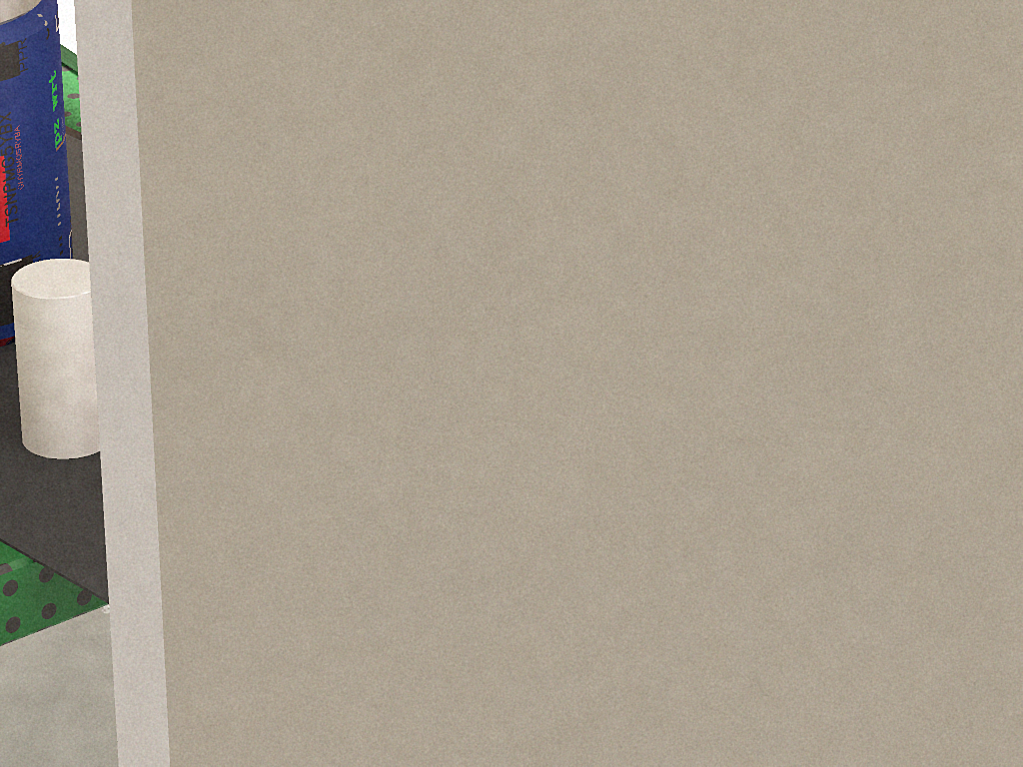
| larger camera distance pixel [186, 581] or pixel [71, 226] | pixel [71, 226] |
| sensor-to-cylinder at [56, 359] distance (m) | 1.2 |
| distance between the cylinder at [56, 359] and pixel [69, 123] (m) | 0.3 |
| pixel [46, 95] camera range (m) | 1.3 |
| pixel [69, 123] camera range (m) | 1.5 |
